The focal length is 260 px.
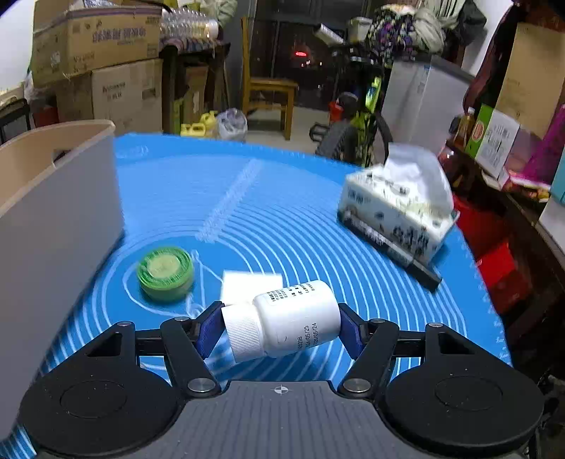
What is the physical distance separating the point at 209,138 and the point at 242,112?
406 millimetres

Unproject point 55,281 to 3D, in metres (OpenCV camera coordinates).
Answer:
(-0.164, 0.024, 0.139)

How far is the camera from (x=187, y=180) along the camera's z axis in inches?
13.71

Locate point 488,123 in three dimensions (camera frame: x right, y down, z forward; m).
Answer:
(0.722, -0.438, 0.633)

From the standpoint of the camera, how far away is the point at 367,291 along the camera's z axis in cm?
23.5

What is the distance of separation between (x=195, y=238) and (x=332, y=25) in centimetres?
301.9

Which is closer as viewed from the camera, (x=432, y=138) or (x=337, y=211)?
(x=337, y=211)

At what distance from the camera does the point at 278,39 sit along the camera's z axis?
7.170 feet

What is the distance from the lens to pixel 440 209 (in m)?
0.257

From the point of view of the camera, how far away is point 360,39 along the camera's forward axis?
1.696 meters

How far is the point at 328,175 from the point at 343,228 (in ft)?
0.462

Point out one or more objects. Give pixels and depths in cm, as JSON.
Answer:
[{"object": "white pill bottle", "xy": [286, 318], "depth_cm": 11.6}, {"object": "tissue pack", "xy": [396, 212], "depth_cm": 26.6}, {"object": "green round container", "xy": [166, 274], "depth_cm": 19.7}]

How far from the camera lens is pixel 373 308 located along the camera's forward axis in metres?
0.220

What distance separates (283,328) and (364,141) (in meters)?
0.770

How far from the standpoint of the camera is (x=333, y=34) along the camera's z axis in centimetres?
91.4

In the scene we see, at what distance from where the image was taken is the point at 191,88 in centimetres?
120.3

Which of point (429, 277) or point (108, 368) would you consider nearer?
point (108, 368)

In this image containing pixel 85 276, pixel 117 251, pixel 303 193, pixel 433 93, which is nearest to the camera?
pixel 85 276
